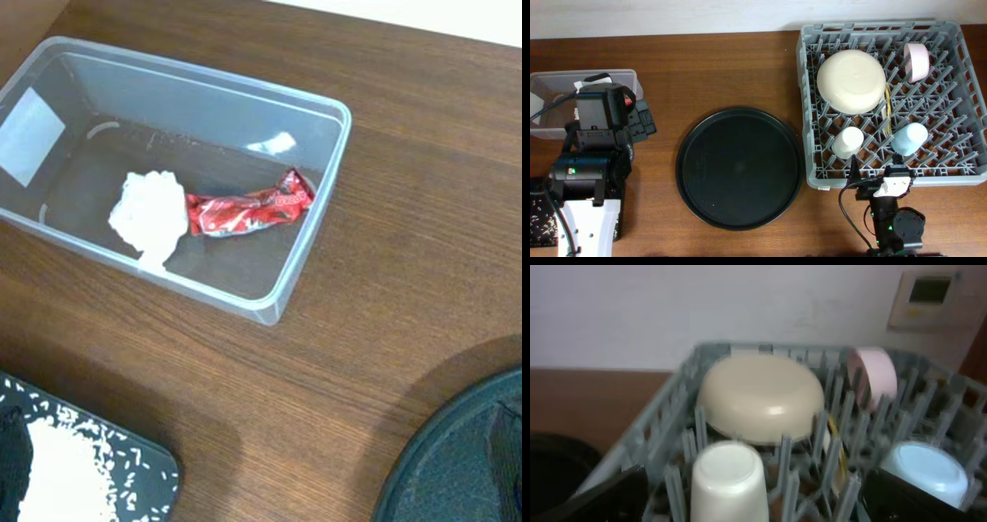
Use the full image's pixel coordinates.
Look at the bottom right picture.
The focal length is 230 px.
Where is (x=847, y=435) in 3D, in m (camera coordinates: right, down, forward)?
(0.146, 0.069, 0.372)

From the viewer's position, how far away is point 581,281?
1.699ft

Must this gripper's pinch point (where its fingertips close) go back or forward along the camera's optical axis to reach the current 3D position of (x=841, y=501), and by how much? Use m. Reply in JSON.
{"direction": "forward", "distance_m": 0.120}

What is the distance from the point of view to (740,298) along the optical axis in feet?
1.768

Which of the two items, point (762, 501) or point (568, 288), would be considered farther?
point (568, 288)

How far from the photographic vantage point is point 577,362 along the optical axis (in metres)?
0.613

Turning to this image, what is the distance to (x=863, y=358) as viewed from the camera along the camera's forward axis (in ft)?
1.221

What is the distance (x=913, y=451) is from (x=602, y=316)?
0.666 meters

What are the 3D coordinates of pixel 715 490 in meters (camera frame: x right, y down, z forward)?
(-0.030, 0.072, 0.169)

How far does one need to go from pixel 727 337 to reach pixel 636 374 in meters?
0.256

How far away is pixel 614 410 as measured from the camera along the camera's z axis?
45.0cm

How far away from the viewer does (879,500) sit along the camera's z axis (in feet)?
0.280

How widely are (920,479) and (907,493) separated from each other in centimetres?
14.6

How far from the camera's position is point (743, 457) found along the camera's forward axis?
196 mm

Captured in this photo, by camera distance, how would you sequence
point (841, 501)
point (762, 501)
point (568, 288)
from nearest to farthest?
point (762, 501), point (841, 501), point (568, 288)

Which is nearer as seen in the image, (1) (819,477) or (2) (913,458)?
(2) (913,458)

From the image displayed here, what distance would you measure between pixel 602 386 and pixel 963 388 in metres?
0.705

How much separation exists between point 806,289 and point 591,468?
0.527 m

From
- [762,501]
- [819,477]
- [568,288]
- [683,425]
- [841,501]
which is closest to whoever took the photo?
[762,501]

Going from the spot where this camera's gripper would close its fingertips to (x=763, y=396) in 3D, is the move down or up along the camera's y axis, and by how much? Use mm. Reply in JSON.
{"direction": "up", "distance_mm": 30}

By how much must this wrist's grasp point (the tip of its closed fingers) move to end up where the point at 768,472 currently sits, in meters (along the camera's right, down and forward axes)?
(0.016, 0.073, 0.220)

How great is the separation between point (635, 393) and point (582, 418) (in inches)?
4.43

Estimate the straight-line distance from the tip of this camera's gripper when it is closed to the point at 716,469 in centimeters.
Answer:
9.8

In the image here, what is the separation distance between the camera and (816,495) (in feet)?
0.896

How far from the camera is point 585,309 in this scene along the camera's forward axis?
547 mm

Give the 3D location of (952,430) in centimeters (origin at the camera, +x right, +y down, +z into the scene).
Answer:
(32.4, 6.2, 37.9)

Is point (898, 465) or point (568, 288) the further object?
point (568, 288)
